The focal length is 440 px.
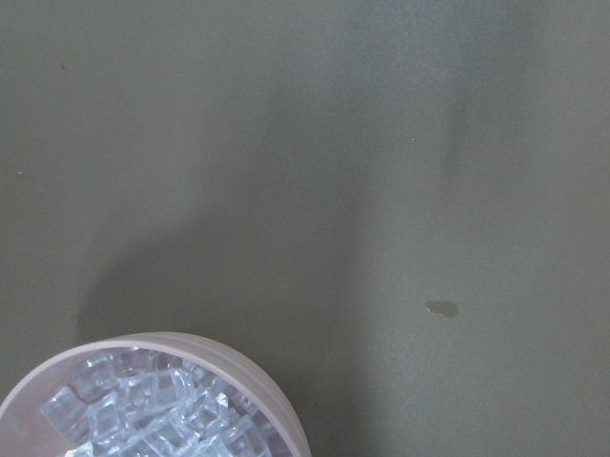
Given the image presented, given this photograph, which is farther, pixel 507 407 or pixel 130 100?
pixel 130 100

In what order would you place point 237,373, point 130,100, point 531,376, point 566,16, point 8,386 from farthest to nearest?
1. point 8,386
2. point 130,100
3. point 531,376
4. point 566,16
5. point 237,373

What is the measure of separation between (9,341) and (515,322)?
1.278 feet

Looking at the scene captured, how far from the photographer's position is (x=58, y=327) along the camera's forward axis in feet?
1.148

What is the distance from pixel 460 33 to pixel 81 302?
33.8 cm

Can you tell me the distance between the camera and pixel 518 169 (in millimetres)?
290

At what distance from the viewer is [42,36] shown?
0.330 meters

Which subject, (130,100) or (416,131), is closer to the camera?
(416,131)

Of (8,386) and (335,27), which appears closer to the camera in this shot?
(335,27)

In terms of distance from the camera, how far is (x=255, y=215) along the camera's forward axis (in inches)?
12.53

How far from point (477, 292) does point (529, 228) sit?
0.054 meters

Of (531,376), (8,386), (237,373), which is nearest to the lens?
(237,373)

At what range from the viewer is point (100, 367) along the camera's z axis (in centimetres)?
28.6

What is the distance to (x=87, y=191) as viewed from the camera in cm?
33.6

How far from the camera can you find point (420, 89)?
29.4 cm

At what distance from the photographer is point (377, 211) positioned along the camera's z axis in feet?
1.002

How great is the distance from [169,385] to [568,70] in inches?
12.70

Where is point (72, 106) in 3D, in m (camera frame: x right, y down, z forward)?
(-0.176, -0.091, 0.331)

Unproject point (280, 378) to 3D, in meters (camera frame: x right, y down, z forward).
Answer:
(-0.019, 0.112, 0.327)

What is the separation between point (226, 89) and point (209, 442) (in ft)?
0.772

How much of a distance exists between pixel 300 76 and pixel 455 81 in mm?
103

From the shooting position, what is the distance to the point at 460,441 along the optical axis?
1.020 ft

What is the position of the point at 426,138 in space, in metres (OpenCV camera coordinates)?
(0.081, -0.060, 0.297)
